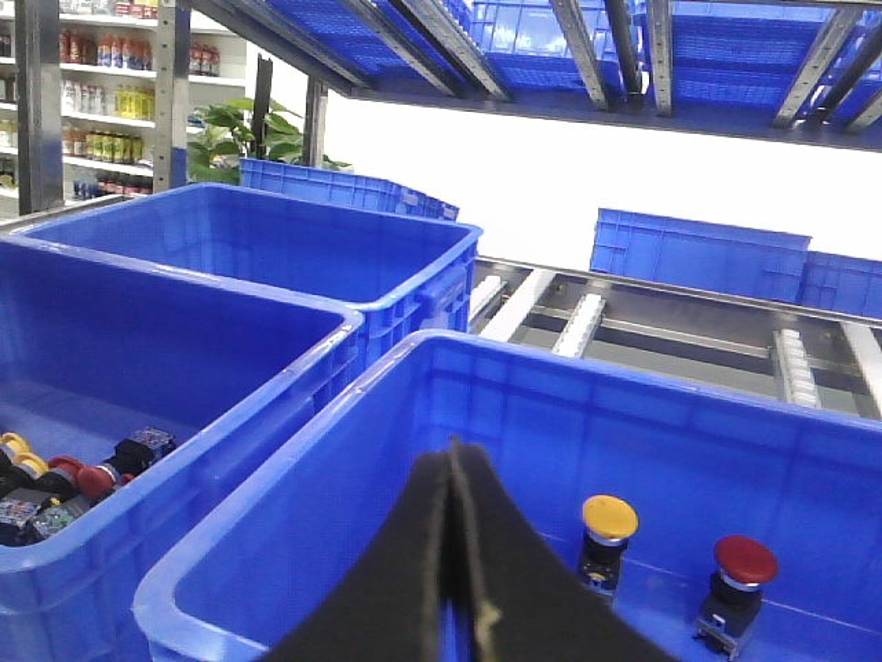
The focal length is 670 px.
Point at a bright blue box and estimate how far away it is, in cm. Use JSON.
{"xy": [283, 235], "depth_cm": 84.5}
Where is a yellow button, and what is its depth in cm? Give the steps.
Location: (608, 516)
Endpoints: (583, 517), (637, 517)
Span in pixels = 637 − 583 = 54 px
Physical span ≈ 3.5 cm
Distance from the camera = focal length × physical span / span in pixels = 670 × 3.5 / 54 = 43.4 cm
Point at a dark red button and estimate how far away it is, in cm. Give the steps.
Location: (746, 559)
Endpoints: (717, 559), (775, 559)
Span in pixels = 775 − 717 = 58 px
Physical span ≈ 3.5 cm
Distance from the camera = focal length × physical span / span in pixels = 670 × 3.5 / 58 = 40.4 cm
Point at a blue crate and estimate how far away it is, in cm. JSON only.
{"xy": [693, 254], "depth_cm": 105.8}
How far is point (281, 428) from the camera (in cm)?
41.7
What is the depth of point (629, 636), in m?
0.065
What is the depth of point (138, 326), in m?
0.603
